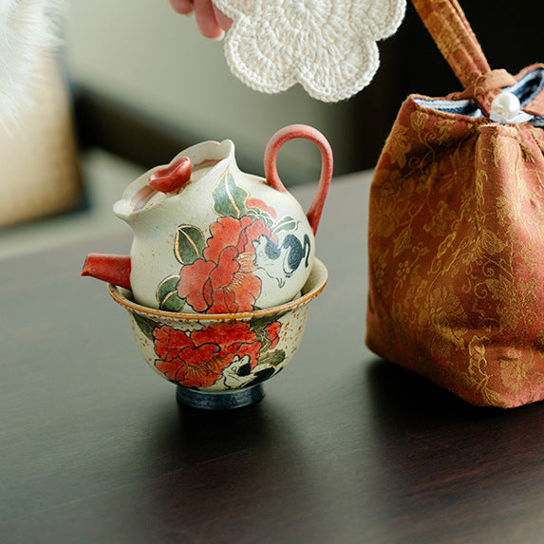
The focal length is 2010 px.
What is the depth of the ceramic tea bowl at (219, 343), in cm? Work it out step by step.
Edges: (112, 298), (327, 269)
Real size ≈ 9.8 cm
Apparent size = √((327 − 112)² + (298 − 269)²) = 217 px
Distance = focal length × real size / apparent size = 2010 × 9.8 / 217 = 90.8 cm
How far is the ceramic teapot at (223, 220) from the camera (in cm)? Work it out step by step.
Edges: (87, 256), (322, 212)
Real size ≈ 10.7 cm
Apparent size = √((322 − 87)² + (256 − 212)²) = 239 px
Distance = focal length × real size / apparent size = 2010 × 10.7 / 239 = 90.0 cm
